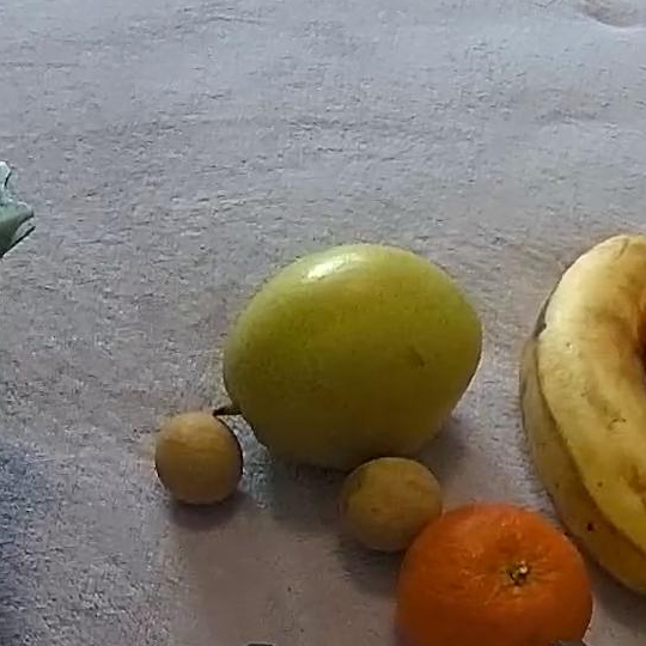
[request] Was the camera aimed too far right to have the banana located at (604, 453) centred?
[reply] no
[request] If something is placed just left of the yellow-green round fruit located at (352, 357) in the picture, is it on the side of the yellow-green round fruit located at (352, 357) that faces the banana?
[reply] no
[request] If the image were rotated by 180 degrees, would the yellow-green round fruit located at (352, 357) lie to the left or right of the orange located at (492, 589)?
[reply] right
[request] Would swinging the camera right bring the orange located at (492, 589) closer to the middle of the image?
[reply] yes
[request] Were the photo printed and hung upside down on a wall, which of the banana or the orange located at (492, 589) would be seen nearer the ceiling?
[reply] the orange
